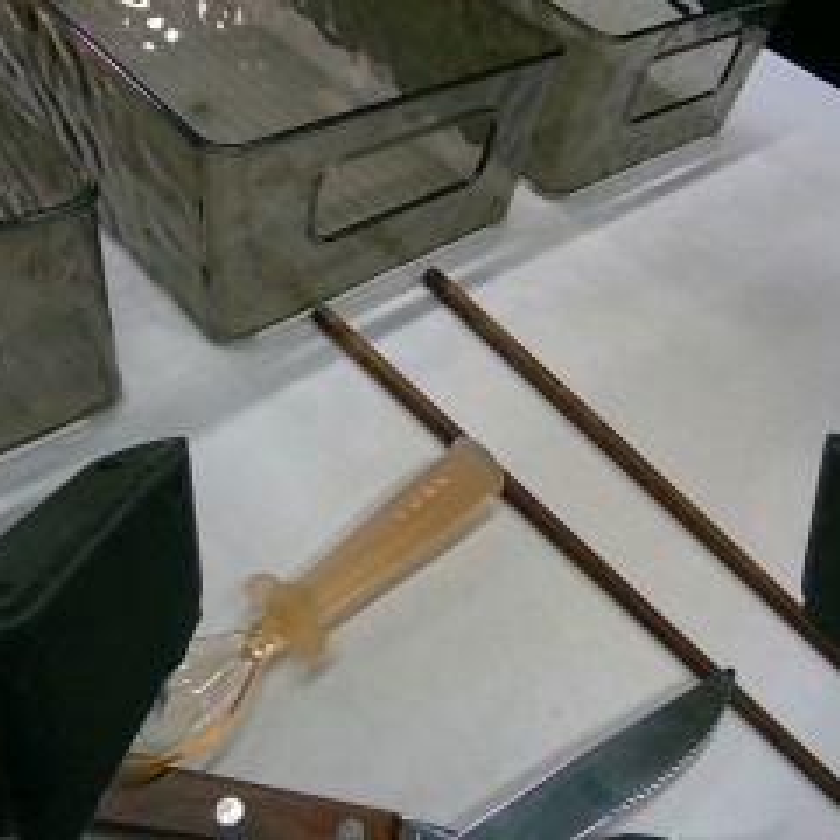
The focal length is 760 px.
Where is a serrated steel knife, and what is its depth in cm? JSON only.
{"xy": [190, 803], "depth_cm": 16.5}
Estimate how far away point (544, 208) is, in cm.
34.6
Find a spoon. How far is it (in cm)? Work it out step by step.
Location: (302, 603)
Edge pixels: (269, 574), (323, 633)
Size in the image = √((323 - 269)² + (633 - 574)²) = 80 px
Physical size ≈ 2.2 cm
Depth = focal length · physical size / size in the image = 760 · 2.2 / 80 = 20.9 cm
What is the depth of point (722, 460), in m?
0.27
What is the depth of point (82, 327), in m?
0.20
